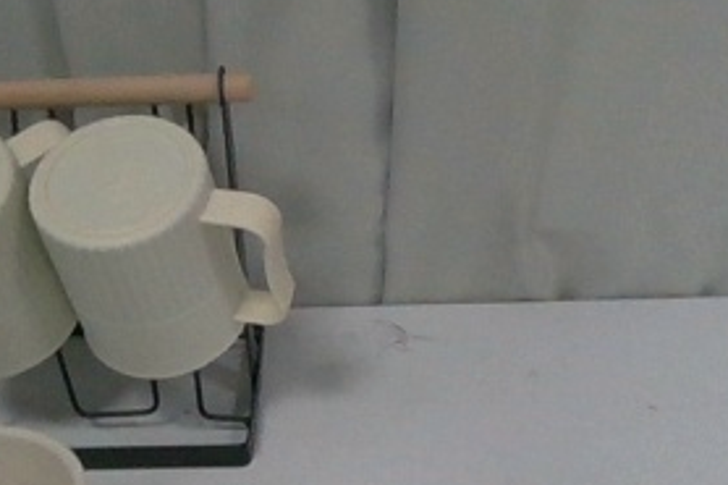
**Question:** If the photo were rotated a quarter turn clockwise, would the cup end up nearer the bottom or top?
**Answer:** Top

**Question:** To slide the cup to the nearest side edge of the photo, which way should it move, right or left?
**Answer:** Left

